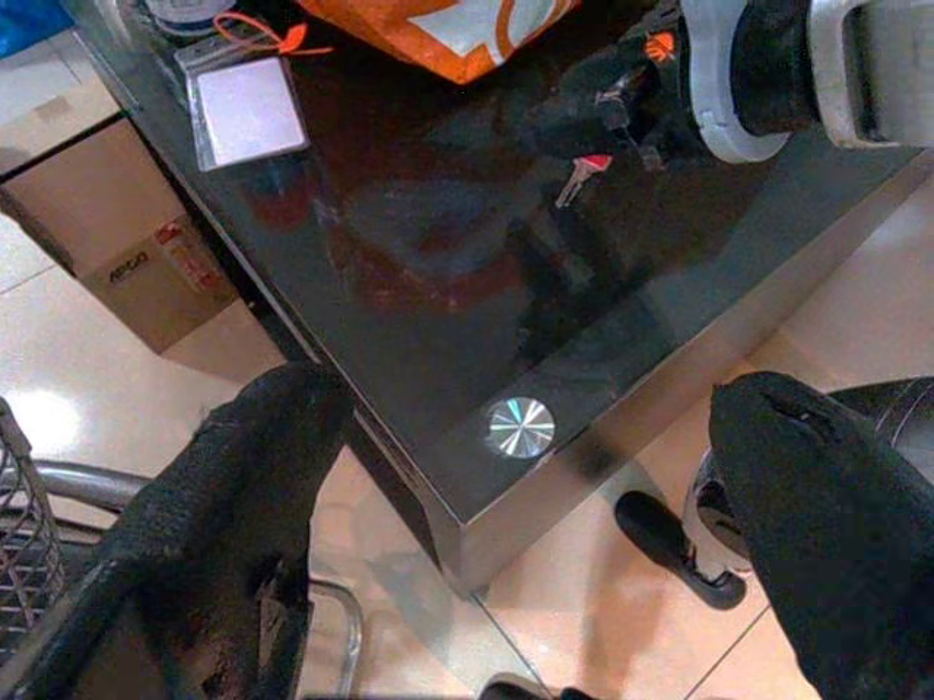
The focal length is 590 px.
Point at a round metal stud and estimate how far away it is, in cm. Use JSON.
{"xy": [520, 428], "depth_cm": 27.1}
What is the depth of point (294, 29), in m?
0.377
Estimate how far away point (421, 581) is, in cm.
72.4
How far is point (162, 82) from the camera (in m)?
0.374
